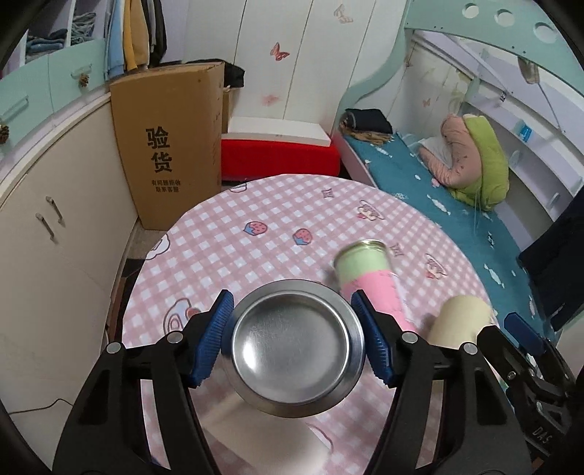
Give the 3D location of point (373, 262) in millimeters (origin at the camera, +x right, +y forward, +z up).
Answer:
(81, 215, -28)

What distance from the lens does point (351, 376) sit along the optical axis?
7.9 cm

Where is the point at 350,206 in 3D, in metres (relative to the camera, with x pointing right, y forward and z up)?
(0.099, 0.373, 0.049)

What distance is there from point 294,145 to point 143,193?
859 mm

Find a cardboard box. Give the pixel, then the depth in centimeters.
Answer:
(168, 146), 75.6 centimeters

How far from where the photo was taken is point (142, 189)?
2.911ft

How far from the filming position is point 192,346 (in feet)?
0.229

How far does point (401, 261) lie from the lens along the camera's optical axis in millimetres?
310

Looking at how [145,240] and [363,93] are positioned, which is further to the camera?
[363,93]

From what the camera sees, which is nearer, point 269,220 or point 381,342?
point 381,342

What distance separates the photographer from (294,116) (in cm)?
142.0

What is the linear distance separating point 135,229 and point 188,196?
40.7 centimetres

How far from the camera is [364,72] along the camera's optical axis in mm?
1191

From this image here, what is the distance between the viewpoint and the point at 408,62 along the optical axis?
1.101m

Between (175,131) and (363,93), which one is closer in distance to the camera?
(175,131)

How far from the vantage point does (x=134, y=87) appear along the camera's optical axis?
52.3 cm

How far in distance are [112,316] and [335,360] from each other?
1.071 meters

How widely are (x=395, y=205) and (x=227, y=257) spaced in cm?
32.5
